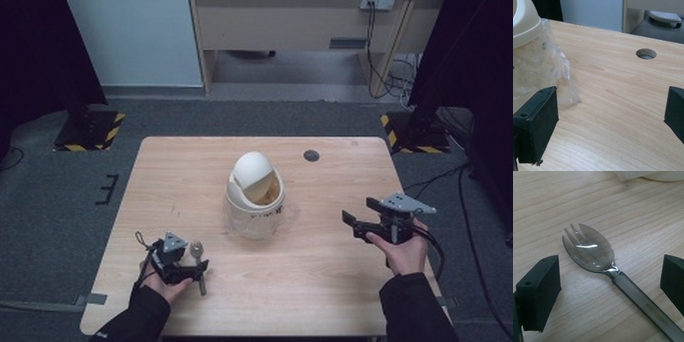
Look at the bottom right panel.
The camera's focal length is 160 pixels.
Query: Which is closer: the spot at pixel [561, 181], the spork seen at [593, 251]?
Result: spork seen at [593, 251]
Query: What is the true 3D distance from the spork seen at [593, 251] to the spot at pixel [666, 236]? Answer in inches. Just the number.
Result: 2.8
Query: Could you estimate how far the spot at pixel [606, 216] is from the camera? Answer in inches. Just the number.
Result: 5.8
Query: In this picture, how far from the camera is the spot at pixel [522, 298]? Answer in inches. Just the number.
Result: 2.5
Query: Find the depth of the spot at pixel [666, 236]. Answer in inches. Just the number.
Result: 5.7
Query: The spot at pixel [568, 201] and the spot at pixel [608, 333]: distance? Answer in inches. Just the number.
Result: 4.8
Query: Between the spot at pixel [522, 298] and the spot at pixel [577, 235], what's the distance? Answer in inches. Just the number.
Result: 3.2
